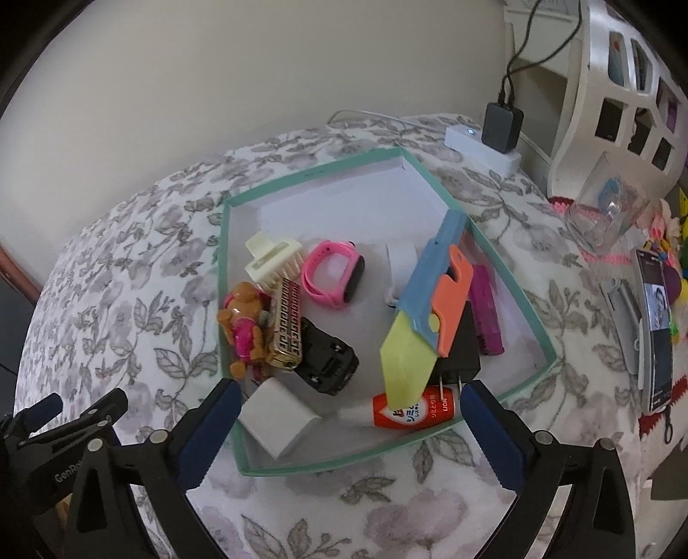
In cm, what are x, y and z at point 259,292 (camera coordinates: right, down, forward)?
(-7.1, -0.9, 20.4)

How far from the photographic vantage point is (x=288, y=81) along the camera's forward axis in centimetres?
35.9

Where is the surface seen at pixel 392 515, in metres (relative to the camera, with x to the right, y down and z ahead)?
(0.030, 0.144, 0.135)

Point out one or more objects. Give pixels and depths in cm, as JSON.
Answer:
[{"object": "toy knife", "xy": [426, 318], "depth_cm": 13.4}, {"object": "teal-rimmed box", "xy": [508, 284], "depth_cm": 18.6}]

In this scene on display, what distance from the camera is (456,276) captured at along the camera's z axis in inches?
6.11

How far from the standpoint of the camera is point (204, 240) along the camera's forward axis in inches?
11.80

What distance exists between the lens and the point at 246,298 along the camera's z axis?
0.192 m

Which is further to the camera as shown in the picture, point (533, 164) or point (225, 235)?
point (533, 164)

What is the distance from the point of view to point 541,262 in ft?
0.704

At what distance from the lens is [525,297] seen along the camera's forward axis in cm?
16.9

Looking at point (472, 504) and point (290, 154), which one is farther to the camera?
point (290, 154)

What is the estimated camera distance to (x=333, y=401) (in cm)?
18.2

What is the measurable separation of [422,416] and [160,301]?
30.4 cm

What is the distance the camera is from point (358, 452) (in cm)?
16.2

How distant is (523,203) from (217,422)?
14.16 inches

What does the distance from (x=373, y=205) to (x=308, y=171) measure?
92 mm

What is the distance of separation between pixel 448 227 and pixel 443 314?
0.292ft

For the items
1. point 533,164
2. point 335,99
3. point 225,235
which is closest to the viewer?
point 225,235
